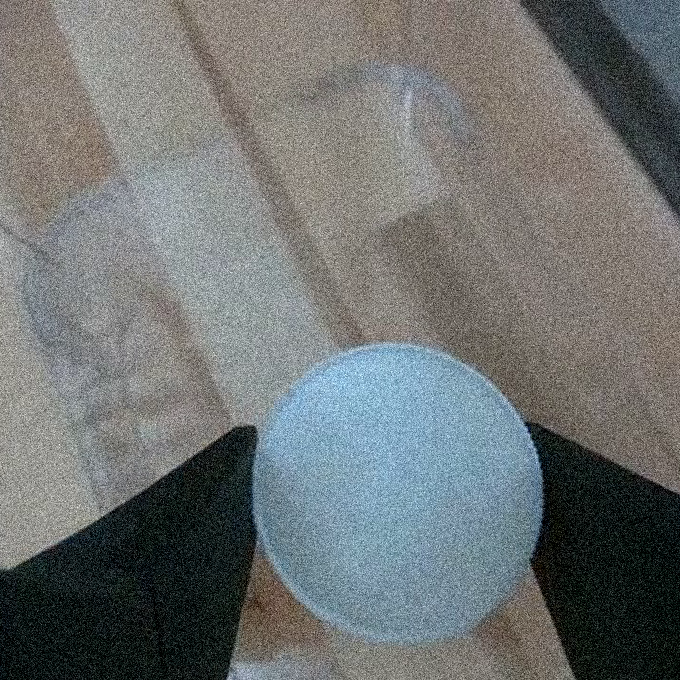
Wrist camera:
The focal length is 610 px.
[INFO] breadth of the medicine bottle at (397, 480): 4.3 centimeters
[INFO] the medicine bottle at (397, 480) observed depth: 9.2 centimeters
